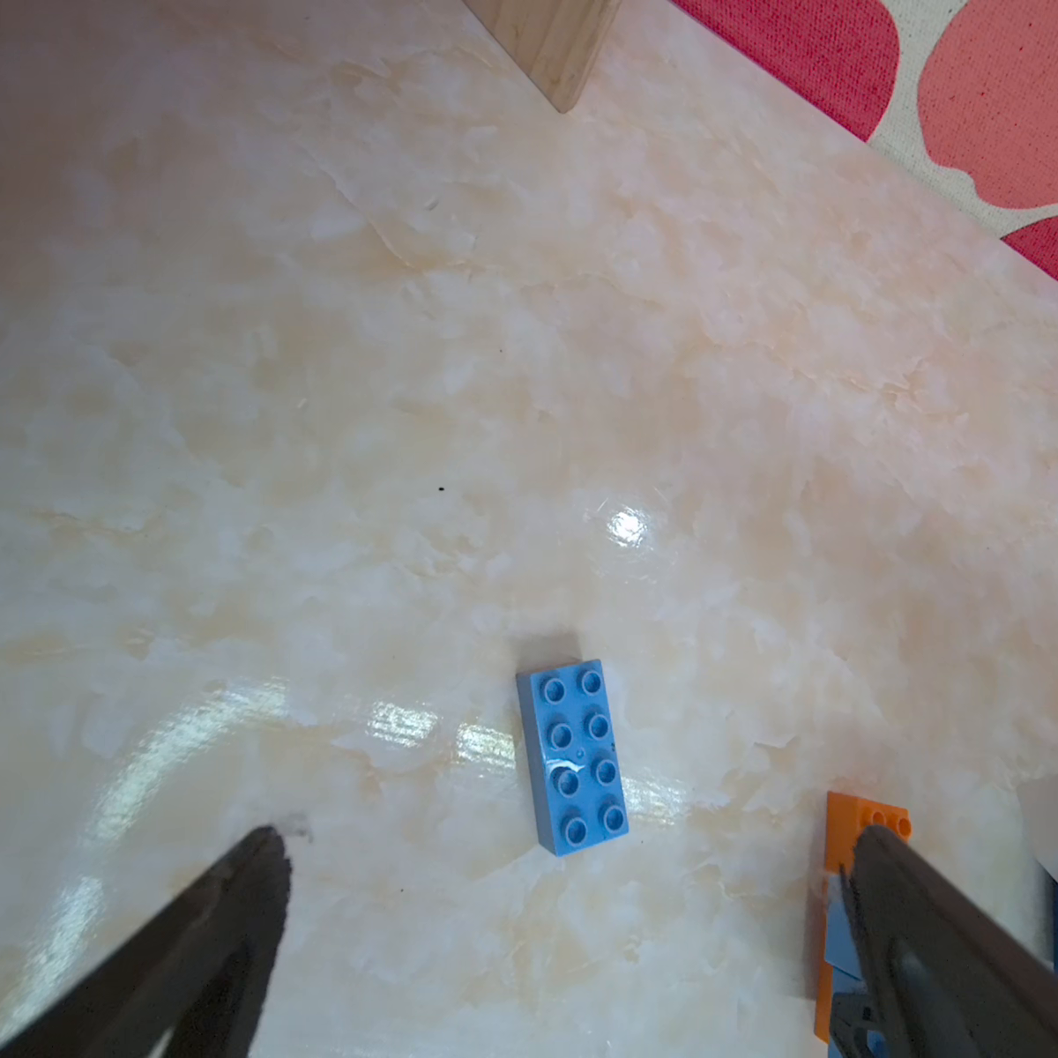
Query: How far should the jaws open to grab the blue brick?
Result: about 35 millimetres
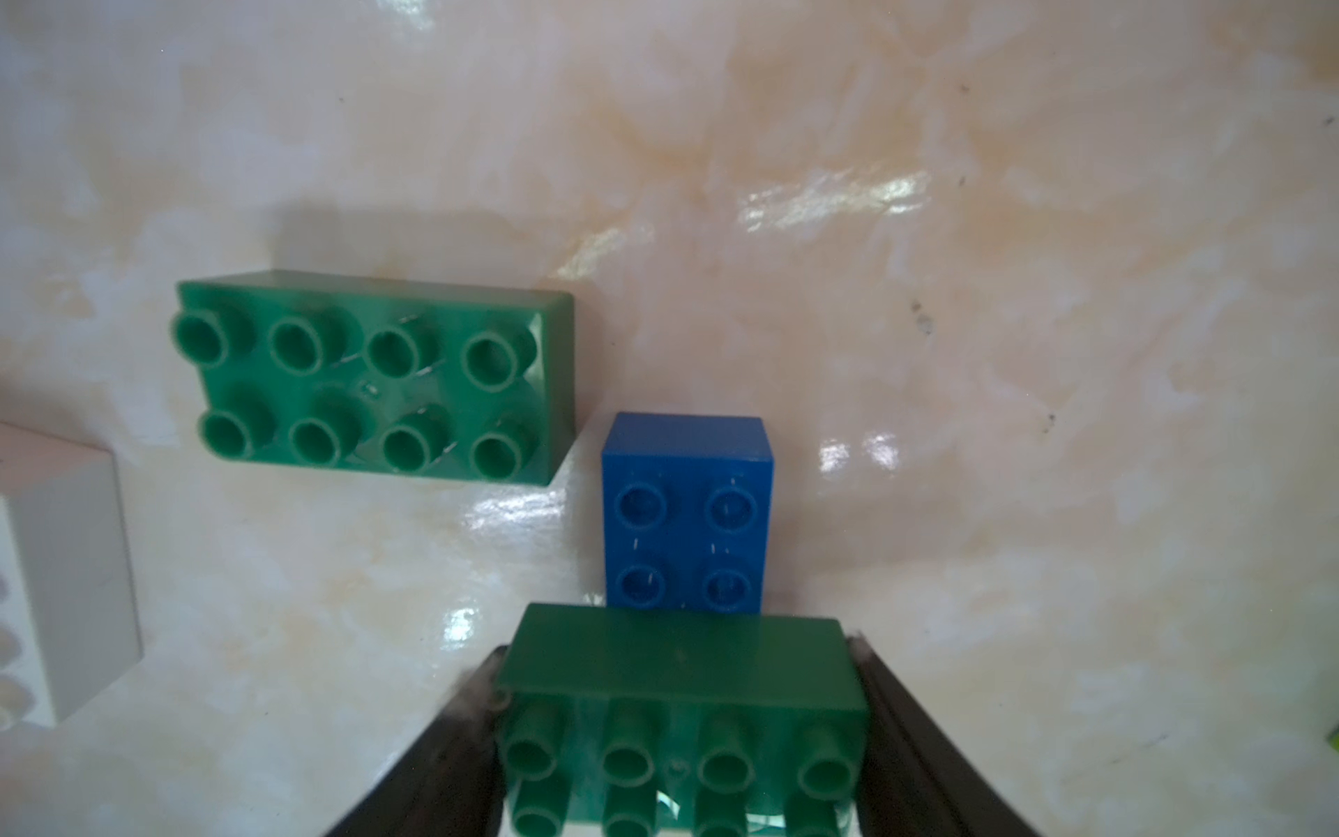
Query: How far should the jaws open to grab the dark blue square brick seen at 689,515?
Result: about 30 millimetres
